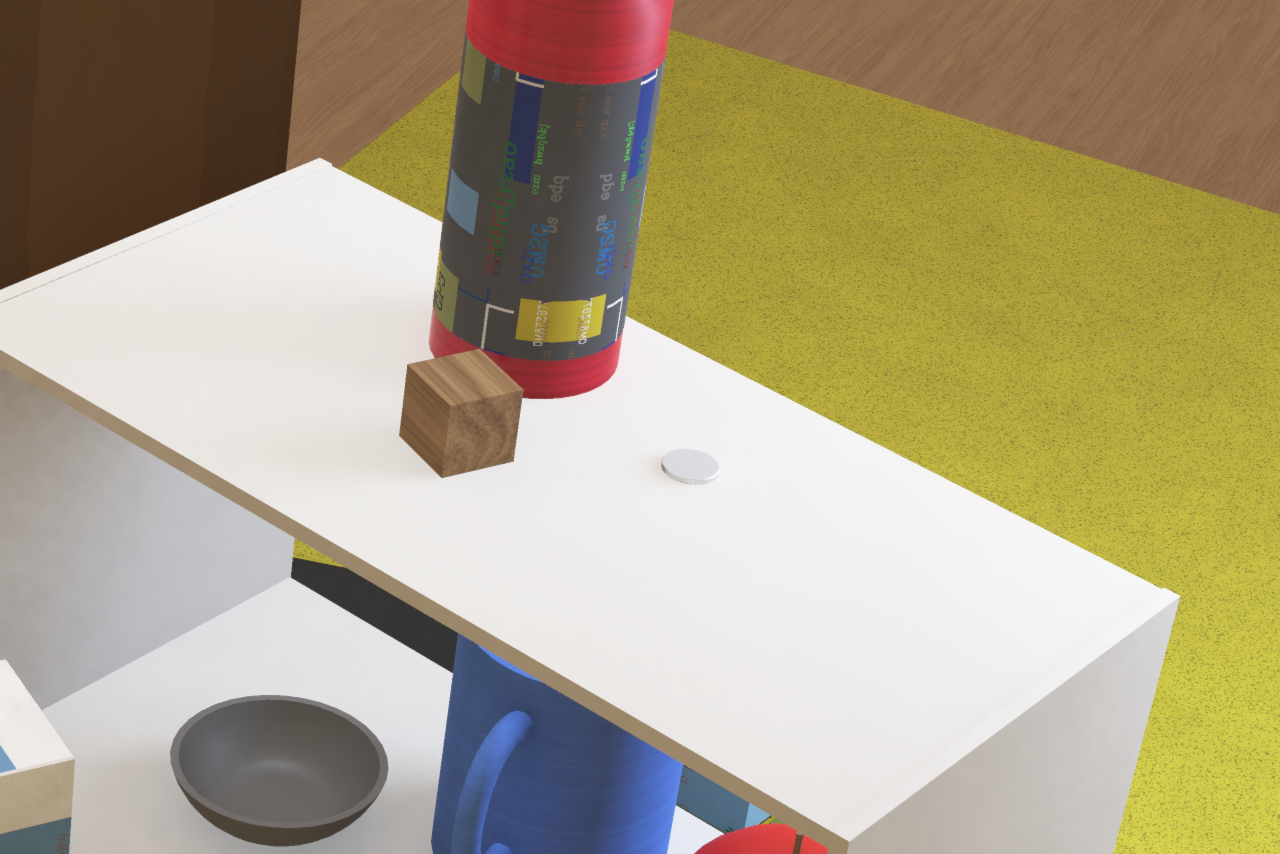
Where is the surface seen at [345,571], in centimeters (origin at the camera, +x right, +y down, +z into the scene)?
(-13.6, 6.7, 159.0)

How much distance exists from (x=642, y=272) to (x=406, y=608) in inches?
19.54

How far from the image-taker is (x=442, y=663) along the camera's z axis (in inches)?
60.57

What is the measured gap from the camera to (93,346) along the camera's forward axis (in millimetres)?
1141

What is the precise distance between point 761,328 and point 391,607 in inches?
18.69

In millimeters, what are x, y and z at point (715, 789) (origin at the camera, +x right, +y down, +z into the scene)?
(31, 151, 1438)

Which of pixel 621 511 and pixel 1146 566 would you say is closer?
pixel 621 511

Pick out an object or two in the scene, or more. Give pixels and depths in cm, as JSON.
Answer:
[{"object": "block", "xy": [460, 413], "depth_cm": 109.1}, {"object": "coin", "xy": [690, 466], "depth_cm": 112.4}]

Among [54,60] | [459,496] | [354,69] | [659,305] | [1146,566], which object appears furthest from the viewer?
[354,69]

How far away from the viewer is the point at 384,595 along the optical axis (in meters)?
1.578

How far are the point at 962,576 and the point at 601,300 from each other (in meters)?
0.153

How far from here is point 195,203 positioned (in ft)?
7.814

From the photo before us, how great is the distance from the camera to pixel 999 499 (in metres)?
1.860

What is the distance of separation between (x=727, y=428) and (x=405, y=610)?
1.468 ft

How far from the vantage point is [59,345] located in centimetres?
113.9

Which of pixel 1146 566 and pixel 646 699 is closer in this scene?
pixel 646 699

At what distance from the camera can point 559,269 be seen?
1126mm

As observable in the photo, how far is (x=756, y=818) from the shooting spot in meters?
1.441
